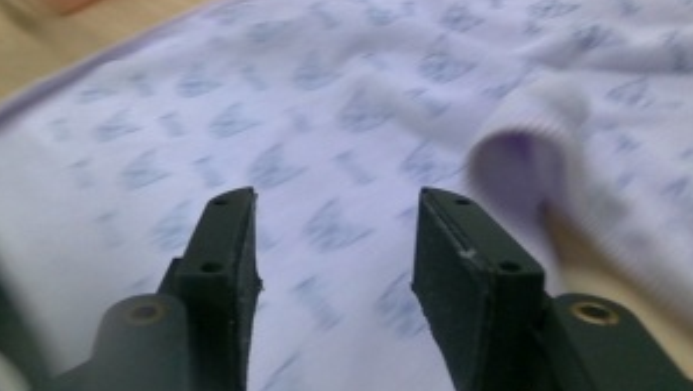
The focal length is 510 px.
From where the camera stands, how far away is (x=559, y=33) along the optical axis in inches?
12.62

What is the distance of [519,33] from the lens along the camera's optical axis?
32.5 cm

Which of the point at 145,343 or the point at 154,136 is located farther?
the point at 154,136

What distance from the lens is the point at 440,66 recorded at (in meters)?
0.31

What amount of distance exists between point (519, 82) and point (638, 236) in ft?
0.36

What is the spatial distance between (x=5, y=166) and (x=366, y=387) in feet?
0.87

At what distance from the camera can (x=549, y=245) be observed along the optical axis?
22.5 centimetres

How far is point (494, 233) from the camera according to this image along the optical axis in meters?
0.08

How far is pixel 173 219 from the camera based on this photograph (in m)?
0.26

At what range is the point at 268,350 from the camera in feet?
0.67

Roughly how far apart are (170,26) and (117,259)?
8.77 inches

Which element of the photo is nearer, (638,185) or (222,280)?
(222,280)

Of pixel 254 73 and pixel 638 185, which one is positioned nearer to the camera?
pixel 638 185

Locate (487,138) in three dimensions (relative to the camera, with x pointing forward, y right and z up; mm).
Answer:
(227, 60, 25)

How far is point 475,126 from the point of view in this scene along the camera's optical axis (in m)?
0.28

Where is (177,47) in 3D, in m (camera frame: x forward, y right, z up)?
(0.365, -0.126, 0.110)

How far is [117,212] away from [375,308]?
0.490 ft

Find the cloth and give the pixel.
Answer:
(359, 94)
